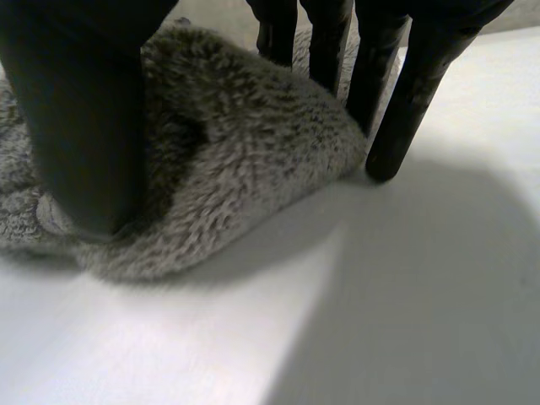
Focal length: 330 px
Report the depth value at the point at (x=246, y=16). 0.703 metres or so.
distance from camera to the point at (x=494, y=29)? Somewhere near 0.526 metres.
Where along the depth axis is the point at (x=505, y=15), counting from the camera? 0.512 metres or so.
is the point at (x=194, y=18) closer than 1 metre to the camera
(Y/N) Y
